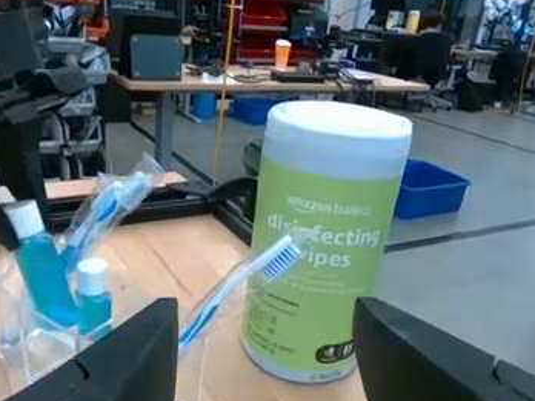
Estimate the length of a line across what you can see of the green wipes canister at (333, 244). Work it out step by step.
Real span ≈ 10.0 cm
Edge pixels: (252, 231), (382, 253)
Span in the image = sqrt((382 - 252)^2 + (253 - 231)^2) = 132 px
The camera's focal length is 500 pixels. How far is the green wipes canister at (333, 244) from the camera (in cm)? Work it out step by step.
Depth = focal length * real span / span in the image = 500 * 10.0 / 132 = 37.9 cm
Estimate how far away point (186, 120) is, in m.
4.51
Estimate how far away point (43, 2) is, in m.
1.95
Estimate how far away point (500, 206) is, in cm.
330.7
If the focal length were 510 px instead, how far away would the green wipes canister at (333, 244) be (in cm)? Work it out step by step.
Depth = focal length * real span / span in the image = 510 * 10.0 / 132 = 38.6 cm
